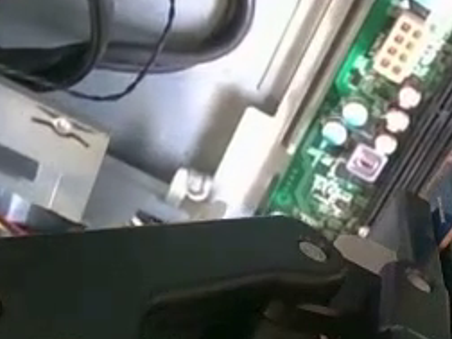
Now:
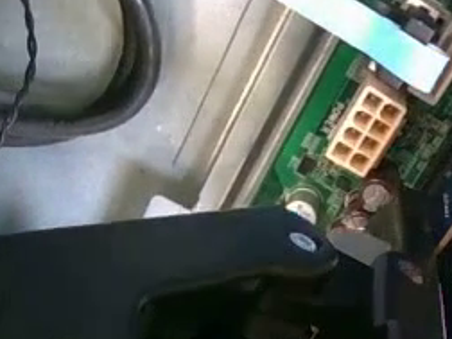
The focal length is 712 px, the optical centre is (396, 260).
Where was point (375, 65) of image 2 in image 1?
[408, 0]
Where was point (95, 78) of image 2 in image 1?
[208, 19]
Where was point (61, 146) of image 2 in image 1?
[180, 74]
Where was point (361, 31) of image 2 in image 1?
out of view
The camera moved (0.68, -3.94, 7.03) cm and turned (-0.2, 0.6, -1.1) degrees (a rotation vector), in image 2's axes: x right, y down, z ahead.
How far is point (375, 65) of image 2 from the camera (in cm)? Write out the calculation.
Match in image 1: (408, 0)
Lens distortion: small
With the camera's turn undone = (408, 0) rotated by (0.2, -0.6, 1.1) degrees = (406, -3)
Disparity in y = -3 - 65 = -68 px
Pixels from centre = -3 - 260 = -263 px
Depth = (focal length · move down - pixels from centre · move ahead) / disparity = (712 · (-3.94) - (-263) · 7.03) / (-68) = (-2805.28 - (-1848.89)) / (-68) = -956.39 / (-68) = 14.1 cm
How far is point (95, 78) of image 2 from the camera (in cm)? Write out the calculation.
Match in image 1: (208, 19)
Lens distortion: small
With the camera's turn undone = (208, 19) rotated by (0.2, -0.6, 1.1) degrees = (204, 12)
Disparity in x = 204 - 95 = 109 px
Pixels from centre = 204 - 396 = -192 px
Depth = (focal length · move right - pixels from centre · move ahead) / disparity = (712 · 0.68 - (-192) · 7.03) / 109 = (484.16 - (-1349.76)) / 109 = 1833.92 / 109 = 16.8 cm
